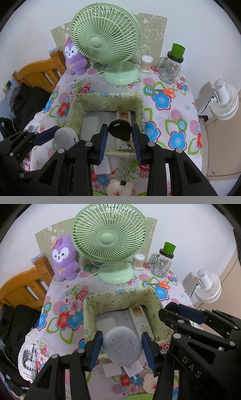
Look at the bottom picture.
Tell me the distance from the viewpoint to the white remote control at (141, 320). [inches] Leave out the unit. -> 11
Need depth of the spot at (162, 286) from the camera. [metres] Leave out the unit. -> 0.40
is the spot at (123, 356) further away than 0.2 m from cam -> No
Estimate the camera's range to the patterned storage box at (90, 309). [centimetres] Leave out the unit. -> 23
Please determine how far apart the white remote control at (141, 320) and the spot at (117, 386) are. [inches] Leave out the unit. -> 9
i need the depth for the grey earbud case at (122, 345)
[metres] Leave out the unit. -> 0.10
